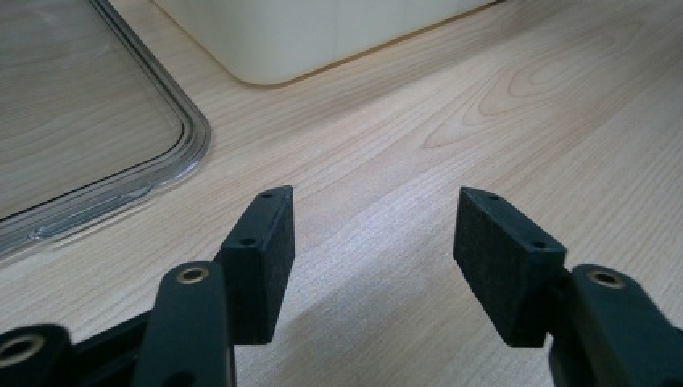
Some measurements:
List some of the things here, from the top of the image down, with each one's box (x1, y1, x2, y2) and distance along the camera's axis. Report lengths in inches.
1. white plastic container: [156, 0, 491, 84]; 6.9 in
2. clear plastic lid: [0, 0, 209, 264]; 6.8 in

